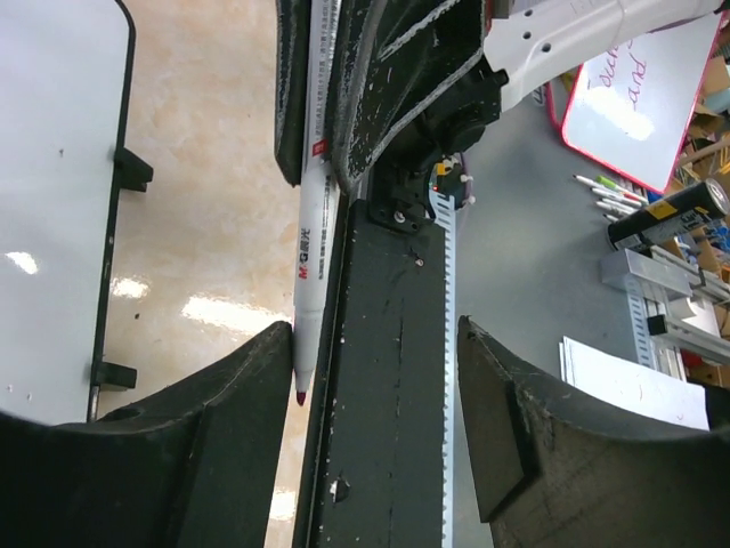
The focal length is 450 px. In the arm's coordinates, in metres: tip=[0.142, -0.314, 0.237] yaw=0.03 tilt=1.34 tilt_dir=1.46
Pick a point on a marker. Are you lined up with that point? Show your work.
Marker: at (317, 194)
Where the gripper would land if lowered vertically: (225, 411)
Gap right in the image ≈ -0.033 m, after correcting for the viewing angle (in raw pixels, the point is right of the landing spot)
Gap up in the image ≈ 0.027 m
Image right, in the arm's axes = (cos(yaw), sin(yaw)) = (cos(0.03), sin(0.03)) = (1.000, 0.030)
Image up, in the arm's axes = (-sin(yaw), cos(yaw)) = (-0.030, 1.000)
Move = gap right · image right + gap up · image up = -0.033 · (1.000, 0.030) + 0.027 · (-0.030, 1.000) = (-0.034, 0.026) m
Target = tip + move = (0.142, -0.314) + (-0.034, 0.026) = (0.108, -0.288) m
Length of the move = √((-0.034)² + 0.026²) = 0.043 m
Lined up (within 0.02 m)? 0.043 ≥ 0.02, so no
